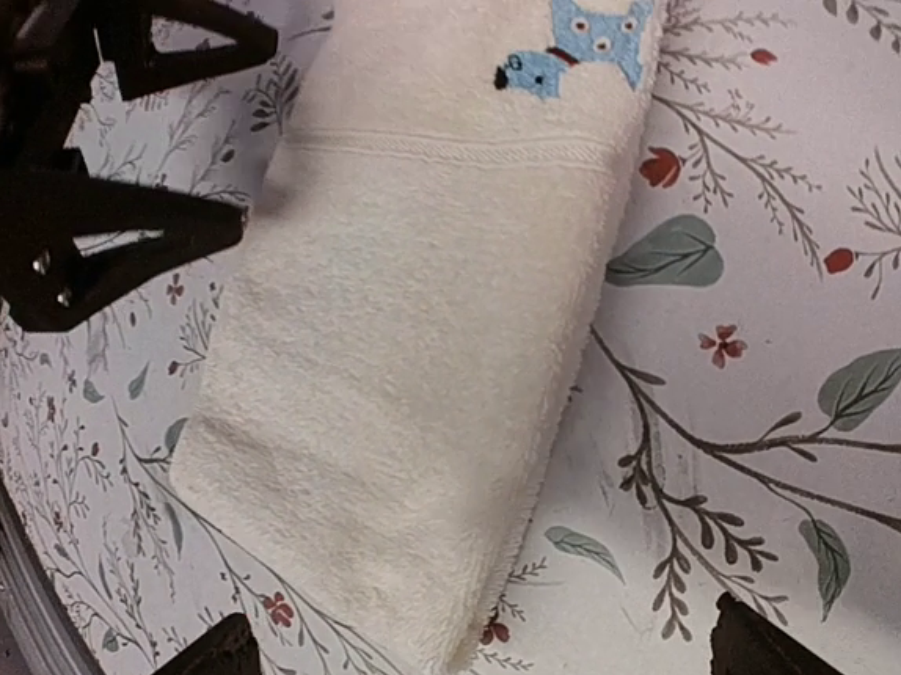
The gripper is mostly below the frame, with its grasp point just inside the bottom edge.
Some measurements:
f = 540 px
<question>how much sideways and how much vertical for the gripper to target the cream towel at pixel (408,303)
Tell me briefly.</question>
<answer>Shift it 2.0 cm left and 4.2 cm up.</answer>
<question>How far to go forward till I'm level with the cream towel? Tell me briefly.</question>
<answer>Close to 7.7 cm.</answer>
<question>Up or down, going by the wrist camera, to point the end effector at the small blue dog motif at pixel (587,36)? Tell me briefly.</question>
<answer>Camera frame says up.</answer>
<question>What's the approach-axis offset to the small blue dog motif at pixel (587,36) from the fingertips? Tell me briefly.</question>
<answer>The small blue dog motif at pixel (587,36): 8.9 cm.</answer>
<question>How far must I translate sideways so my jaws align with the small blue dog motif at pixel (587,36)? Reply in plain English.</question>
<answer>2.8 cm right to line up with the small blue dog motif at pixel (587,36).</answer>
